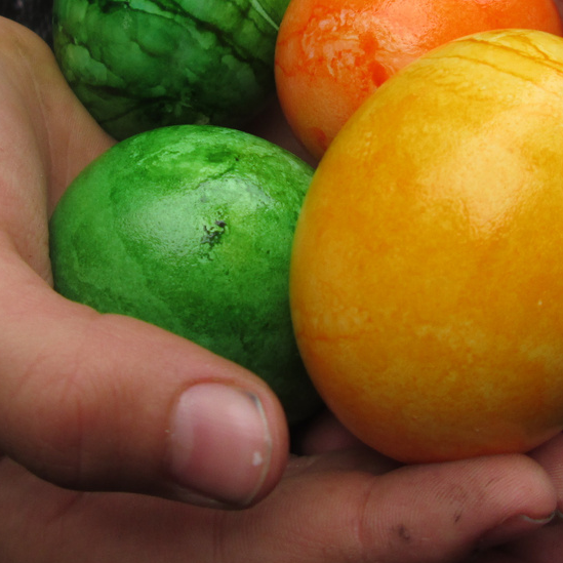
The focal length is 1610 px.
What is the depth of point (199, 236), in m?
0.222
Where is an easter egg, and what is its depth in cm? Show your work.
Location: (477, 249)
Edge pixels: (391, 455), (562, 39)
Span in the image = √((562 - 391)² + (455 - 39)²) = 450 px
Actual span ≈ 5.8 cm
Distance = focal length × actual span / span in the image = 1610 × 5.8 / 450 = 20.8 cm
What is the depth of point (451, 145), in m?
0.209
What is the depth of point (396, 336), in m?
0.206
